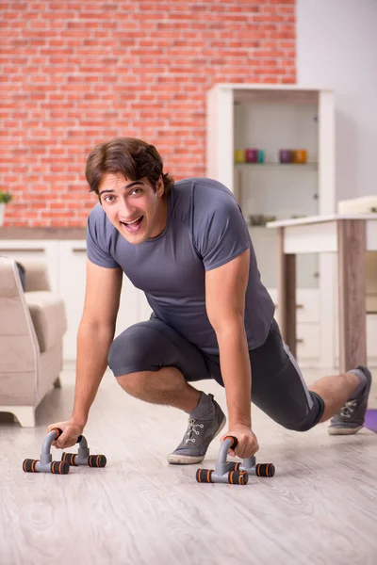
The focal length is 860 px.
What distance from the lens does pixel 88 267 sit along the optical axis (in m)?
2.40

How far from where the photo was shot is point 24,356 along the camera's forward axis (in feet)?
10.6

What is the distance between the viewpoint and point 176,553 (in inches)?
63.7

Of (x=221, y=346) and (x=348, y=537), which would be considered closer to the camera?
(x=348, y=537)

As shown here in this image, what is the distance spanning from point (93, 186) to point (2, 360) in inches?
48.8

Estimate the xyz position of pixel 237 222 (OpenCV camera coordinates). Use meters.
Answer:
(0.13, -0.15, 2.20)

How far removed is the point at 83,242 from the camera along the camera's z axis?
532 centimetres

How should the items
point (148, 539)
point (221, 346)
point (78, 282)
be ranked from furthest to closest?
point (78, 282) > point (221, 346) > point (148, 539)

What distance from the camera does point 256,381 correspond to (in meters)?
2.49

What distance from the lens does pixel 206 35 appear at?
19.4ft

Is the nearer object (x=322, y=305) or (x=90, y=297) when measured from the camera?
(x=90, y=297)

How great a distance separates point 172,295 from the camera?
2381 mm

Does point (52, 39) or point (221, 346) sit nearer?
point (221, 346)

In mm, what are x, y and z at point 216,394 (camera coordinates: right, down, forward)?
(139, 557, 4270)

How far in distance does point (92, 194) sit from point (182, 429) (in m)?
2.97

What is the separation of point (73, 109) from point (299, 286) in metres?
1.95

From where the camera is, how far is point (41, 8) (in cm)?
581

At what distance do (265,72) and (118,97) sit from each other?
1035 mm

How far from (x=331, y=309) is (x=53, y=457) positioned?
3185 millimetres

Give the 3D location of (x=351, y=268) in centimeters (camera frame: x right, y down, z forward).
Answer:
(63, -5, 330)

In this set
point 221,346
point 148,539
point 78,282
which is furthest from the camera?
point 78,282

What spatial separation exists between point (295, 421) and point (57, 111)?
12.6 ft

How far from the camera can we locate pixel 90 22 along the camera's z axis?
584 centimetres
